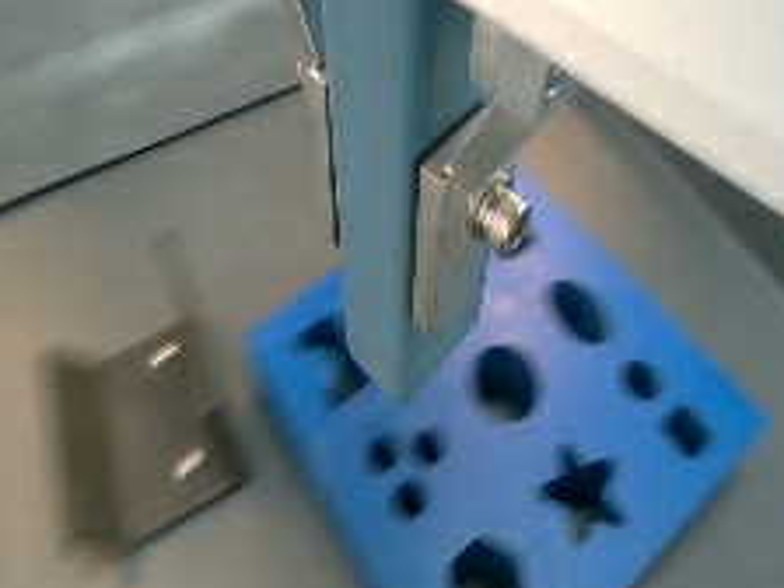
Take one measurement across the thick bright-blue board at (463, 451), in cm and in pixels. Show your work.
Real size ≈ 23.1 cm
Opposite edges: (352, 558), (637, 284)
Apparent size = √((637 - 352)² + (558 - 284)²) = 395 px
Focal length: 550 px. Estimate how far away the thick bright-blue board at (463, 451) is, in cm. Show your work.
Distance from the camera = focal length × real size / apparent size = 550 × 23.1 / 395 = 32.2 cm
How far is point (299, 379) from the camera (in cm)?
34.3
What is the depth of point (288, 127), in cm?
52.9
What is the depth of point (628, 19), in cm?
6.7
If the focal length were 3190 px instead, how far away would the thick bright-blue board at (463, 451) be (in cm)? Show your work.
Distance from the camera = focal length × real size / apparent size = 3190 × 23.1 / 395 = 186.6 cm
